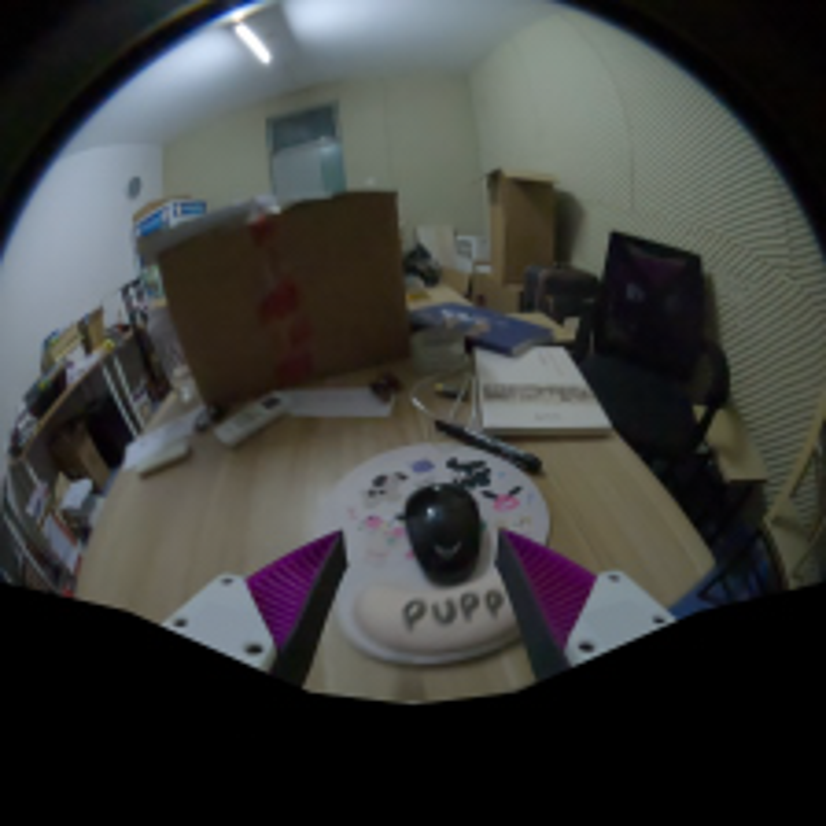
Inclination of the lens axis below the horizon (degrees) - 35°
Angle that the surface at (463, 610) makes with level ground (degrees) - 2°
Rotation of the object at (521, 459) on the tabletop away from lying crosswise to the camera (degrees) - 42°
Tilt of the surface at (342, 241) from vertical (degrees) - 1°
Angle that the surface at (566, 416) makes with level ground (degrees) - 1°
